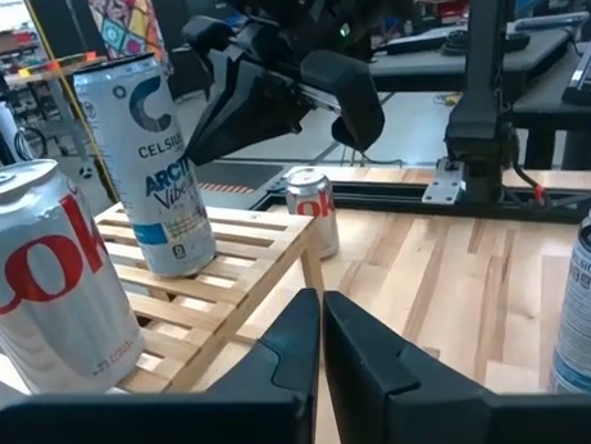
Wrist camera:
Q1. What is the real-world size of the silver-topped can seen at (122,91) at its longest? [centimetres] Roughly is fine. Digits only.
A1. 16

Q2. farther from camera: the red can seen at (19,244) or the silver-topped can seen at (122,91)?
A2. silver-topped can

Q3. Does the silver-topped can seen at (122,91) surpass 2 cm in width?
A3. Yes.

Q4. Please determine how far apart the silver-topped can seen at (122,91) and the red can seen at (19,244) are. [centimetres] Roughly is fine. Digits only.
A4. 11

